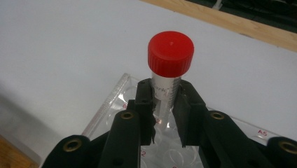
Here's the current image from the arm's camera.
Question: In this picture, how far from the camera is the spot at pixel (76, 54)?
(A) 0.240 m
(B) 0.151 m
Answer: A

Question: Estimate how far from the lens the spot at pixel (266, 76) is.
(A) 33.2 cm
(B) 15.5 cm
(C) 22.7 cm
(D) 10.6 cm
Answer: C

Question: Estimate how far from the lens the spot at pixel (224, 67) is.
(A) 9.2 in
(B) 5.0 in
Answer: A

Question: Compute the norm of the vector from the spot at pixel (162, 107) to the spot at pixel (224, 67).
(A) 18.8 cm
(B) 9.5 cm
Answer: A

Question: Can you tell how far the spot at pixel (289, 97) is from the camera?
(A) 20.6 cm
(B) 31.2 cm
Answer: A

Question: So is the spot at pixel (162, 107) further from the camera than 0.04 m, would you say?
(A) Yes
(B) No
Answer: A

